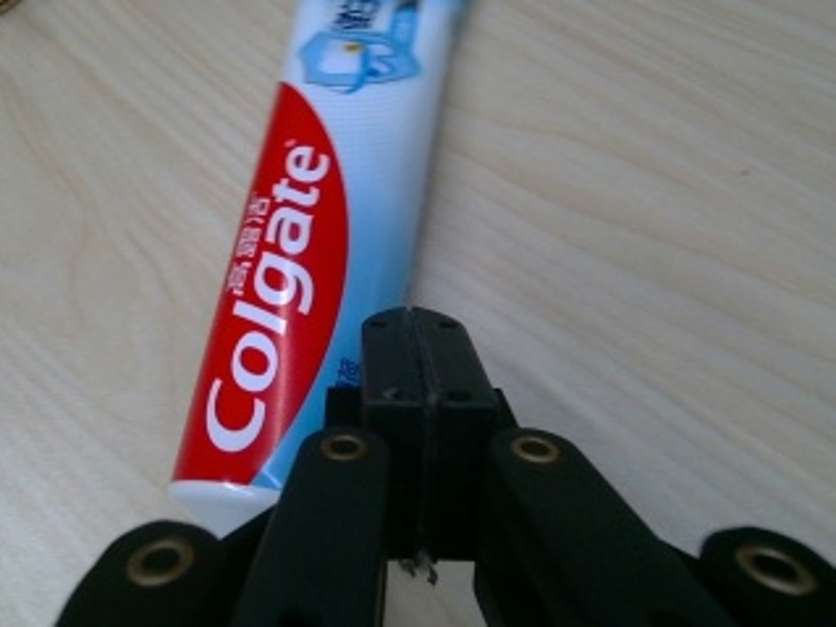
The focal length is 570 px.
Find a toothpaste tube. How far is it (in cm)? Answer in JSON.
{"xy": [321, 253], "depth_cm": 12.8}
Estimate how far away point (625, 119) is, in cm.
16.6
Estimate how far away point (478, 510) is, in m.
0.077
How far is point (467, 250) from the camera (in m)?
0.152
